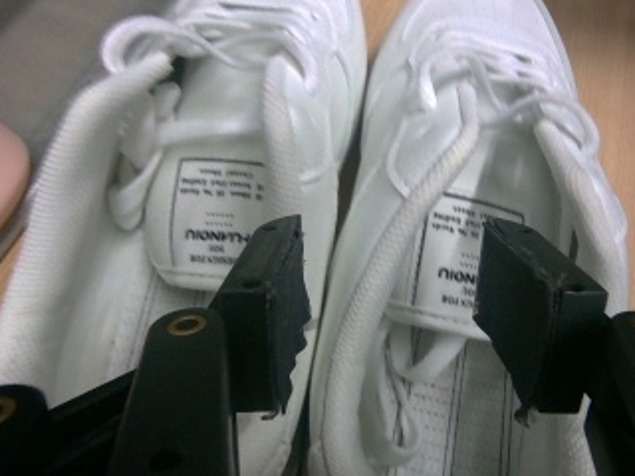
pixel x=562, y=391 observed depth ... 0.073m.
pixel x=483, y=199 vs pixel x=139, y=260 closest ... Pixel x=483, y=199.
more remote of pixel x=550, y=308 and pixel x=614, y=119 ... Pixel x=614, y=119.
estimated 3D distance, pixel x=131, y=229 to pixel x=139, y=260 ... 0.012m.
more distant of pixel x=471, y=207 / pixel x=131, y=229 ... Pixel x=131, y=229.
d(pixel x=562, y=391, pixel x=483, y=199) ... 0.085m.
